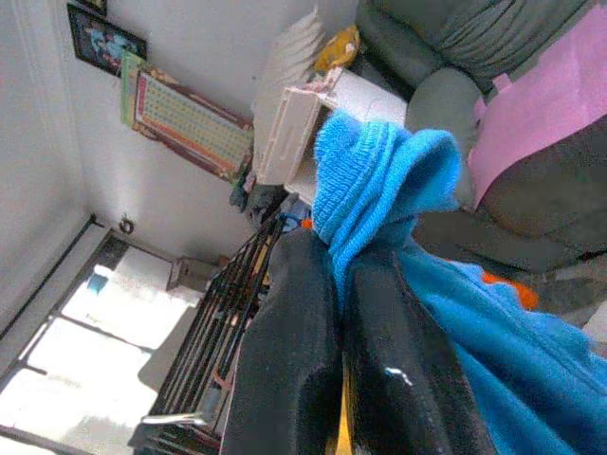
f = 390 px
[INFO] sensor-to-point at column 575, row 435 distance (millimetres): 84
[INFO] the point at column 493, row 143 z distance from camera (millimetres): 886
[INFO] measured depth of the point at column 539, row 157 (millimetres): 753
[INFO] depth reading for the point at column 380, row 267 (millimetres): 72
[INFO] front-most of the point at column 325, row 317, the point at column 465, row 320: point at column 325, row 317
